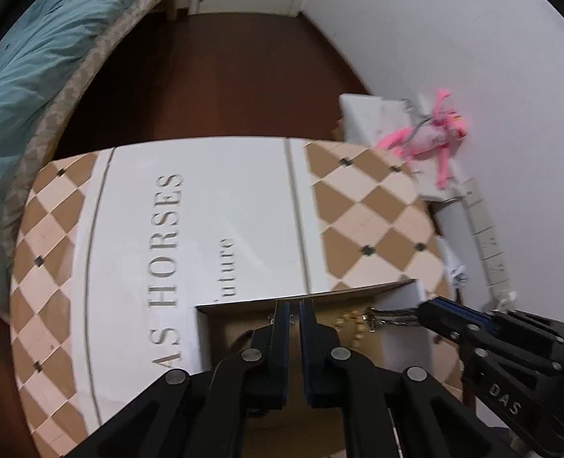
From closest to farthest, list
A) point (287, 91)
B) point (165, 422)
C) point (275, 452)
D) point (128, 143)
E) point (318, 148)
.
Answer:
point (165, 422) < point (275, 452) < point (318, 148) < point (128, 143) < point (287, 91)

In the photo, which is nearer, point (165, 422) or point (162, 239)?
point (165, 422)

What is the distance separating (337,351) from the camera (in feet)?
0.25

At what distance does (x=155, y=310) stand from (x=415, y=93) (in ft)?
3.49

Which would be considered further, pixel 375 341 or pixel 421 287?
pixel 375 341

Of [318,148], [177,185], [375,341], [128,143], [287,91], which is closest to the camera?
[375,341]

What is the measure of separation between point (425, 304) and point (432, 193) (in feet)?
2.24

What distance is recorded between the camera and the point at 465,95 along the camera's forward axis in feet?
1.80

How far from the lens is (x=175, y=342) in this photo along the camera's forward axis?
18.7 centimetres

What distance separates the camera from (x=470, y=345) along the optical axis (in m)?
0.09

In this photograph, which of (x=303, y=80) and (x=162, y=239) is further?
(x=303, y=80)

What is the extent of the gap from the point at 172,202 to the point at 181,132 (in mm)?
741

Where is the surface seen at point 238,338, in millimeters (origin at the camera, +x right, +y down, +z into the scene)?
(-38, 95, 196)

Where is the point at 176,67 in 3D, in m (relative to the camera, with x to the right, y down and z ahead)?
(-0.558, -0.855, 1.001)

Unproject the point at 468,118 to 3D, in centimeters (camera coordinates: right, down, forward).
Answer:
(59.8, -37.3, 56.8)

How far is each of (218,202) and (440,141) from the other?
0.74m

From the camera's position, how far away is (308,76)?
1.15 m

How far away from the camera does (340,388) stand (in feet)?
0.21

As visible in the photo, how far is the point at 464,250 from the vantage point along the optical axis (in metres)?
0.68

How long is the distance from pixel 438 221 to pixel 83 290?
39.26 inches

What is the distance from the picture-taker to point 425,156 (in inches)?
28.23

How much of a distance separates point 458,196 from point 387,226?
618 mm

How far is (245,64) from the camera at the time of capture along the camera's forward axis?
3.593 ft
